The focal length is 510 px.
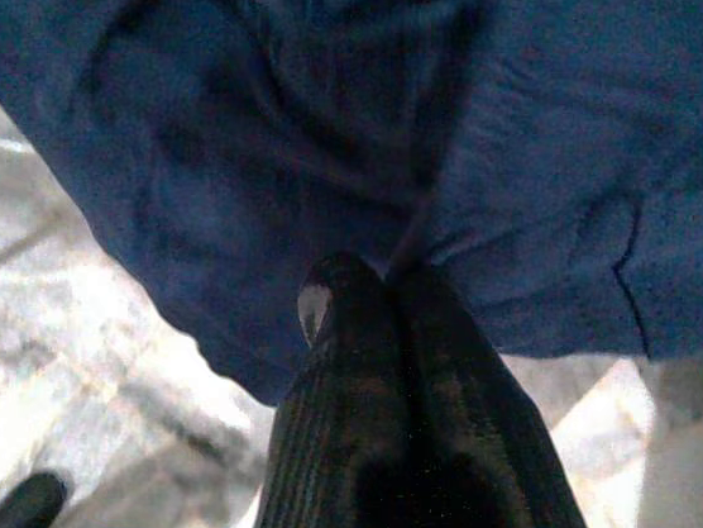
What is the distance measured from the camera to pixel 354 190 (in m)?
0.123

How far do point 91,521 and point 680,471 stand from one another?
2.856ft

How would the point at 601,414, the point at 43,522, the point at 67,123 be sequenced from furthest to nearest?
the point at 601,414 > the point at 43,522 > the point at 67,123

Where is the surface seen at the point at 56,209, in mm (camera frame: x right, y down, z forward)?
(-467, -86, 807)

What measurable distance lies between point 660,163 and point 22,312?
812mm

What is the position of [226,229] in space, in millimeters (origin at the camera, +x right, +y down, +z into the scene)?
(-36, -10, 148)

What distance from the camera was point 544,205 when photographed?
95 mm

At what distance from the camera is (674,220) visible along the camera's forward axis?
98 millimetres

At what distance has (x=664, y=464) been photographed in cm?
82.0

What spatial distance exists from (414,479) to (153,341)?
2.410 feet

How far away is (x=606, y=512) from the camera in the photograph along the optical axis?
76.5 centimetres

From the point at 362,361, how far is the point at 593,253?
0.199ft

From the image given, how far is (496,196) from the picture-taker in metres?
0.093

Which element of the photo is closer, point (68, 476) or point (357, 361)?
point (357, 361)

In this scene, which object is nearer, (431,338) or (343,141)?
(431,338)

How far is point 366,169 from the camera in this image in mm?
118

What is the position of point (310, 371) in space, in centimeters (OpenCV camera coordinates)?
(-0.5, 1.3, 6.4)

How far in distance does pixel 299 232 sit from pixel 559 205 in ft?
0.225

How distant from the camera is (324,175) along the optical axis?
0.420ft

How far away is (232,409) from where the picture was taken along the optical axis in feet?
2.307

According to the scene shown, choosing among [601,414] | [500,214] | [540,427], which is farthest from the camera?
[601,414]

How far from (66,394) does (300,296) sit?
70.7 cm

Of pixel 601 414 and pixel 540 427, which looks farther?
pixel 601 414
